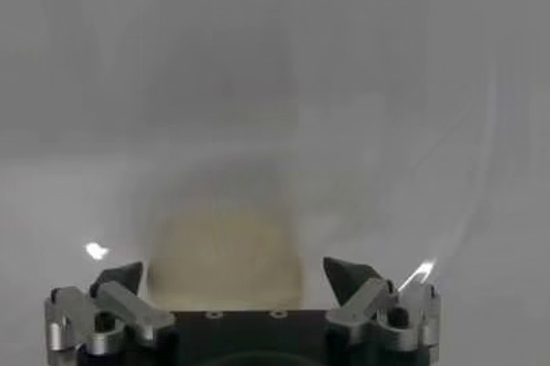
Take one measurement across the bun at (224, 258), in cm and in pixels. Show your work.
True span ≈ 8.1 cm
Edges: (149, 260), (299, 257)
Span in pixels = √((299 − 149)² + (260 − 257)²) = 150 px
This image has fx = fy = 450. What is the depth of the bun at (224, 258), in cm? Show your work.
Depth = focal length × true span ÷ span in pixels = 450 × 8.1 ÷ 150 = 24.3 cm
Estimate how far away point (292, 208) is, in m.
0.240
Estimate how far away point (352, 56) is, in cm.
23.4
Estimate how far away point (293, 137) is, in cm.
23.6
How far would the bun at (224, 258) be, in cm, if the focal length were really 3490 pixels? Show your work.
Depth = focal length × true span ÷ span in pixels = 3490 × 8.1 ÷ 150 = 188.5 cm
